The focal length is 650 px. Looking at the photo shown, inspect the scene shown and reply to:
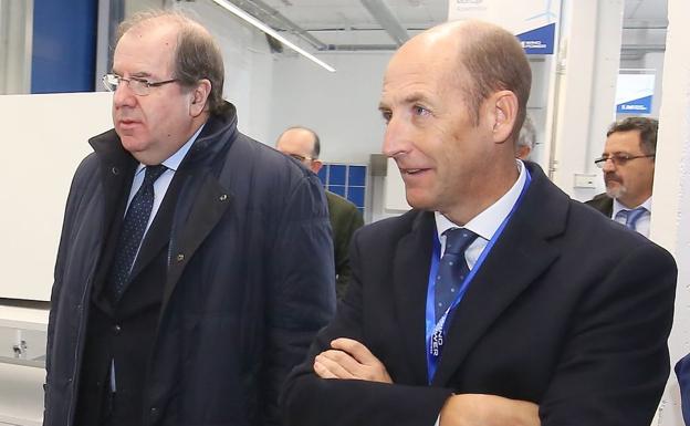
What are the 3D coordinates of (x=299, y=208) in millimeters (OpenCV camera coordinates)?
(-121, -12, 1702)

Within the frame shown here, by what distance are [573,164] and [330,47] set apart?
338 inches

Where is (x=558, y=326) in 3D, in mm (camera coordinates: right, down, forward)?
(350, 186, 1061)

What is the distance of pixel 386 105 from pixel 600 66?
4493mm

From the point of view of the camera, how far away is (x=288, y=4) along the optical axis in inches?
398

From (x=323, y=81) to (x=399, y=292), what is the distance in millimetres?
12181

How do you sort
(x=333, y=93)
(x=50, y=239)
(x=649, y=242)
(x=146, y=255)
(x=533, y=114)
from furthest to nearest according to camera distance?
(x=333, y=93) > (x=533, y=114) > (x=50, y=239) > (x=146, y=255) > (x=649, y=242)

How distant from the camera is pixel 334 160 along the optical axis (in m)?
12.9

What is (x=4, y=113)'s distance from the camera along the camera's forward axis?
303 centimetres

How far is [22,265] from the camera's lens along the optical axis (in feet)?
9.63

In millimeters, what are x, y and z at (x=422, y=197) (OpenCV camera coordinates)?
(140, -28, 1165)

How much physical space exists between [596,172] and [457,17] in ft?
6.80

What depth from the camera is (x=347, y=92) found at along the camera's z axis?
12930 millimetres

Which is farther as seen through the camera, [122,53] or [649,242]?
[122,53]

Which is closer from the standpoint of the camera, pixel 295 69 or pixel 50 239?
pixel 50 239

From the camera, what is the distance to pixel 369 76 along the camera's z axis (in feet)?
42.2

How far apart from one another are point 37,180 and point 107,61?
3023 mm

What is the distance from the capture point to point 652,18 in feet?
34.3

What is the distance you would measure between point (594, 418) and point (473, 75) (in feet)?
1.97

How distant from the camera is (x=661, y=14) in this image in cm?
1021

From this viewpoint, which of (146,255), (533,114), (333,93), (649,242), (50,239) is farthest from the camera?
(333,93)

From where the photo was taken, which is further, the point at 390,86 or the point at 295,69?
the point at 295,69

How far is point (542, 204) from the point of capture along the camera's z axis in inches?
45.9
